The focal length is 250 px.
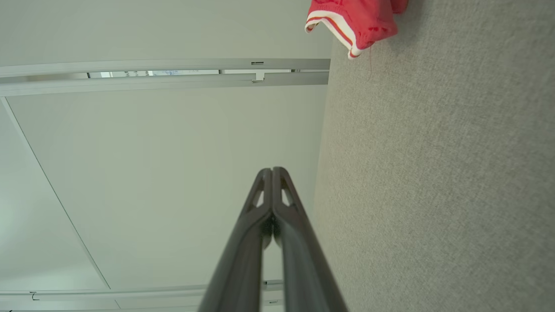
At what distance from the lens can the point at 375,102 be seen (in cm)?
25.5

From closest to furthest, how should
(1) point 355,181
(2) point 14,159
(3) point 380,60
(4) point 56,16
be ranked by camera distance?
(3) point 380,60 < (1) point 355,181 < (4) point 56,16 < (2) point 14,159

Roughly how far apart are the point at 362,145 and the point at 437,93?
11.7 centimetres

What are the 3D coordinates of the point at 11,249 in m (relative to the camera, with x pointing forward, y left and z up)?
(0.924, 1.122, -0.396)

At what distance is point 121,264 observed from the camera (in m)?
1.035

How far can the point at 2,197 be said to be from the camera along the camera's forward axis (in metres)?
0.804

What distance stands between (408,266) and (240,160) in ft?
2.227

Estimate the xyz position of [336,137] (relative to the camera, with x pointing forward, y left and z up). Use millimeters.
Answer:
(377, -89, 28)

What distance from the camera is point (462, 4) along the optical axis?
0.497 ft

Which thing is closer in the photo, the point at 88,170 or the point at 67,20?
the point at 67,20

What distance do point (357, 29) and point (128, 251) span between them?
3.844 feet

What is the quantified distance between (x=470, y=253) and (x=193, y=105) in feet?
2.373

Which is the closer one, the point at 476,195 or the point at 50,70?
the point at 476,195

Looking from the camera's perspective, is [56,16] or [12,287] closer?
[56,16]

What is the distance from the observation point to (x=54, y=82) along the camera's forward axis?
0.650 metres

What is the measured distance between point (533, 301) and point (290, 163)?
2.489 feet

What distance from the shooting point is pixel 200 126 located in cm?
76.9

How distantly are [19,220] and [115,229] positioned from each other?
366 millimetres

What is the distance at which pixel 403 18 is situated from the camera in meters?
0.205

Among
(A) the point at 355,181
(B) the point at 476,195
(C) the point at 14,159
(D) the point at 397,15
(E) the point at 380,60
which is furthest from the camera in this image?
(C) the point at 14,159

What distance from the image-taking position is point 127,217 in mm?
912

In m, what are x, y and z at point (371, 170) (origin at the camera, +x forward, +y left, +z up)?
(0.271, -0.101, -0.016)

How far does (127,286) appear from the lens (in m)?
1.104
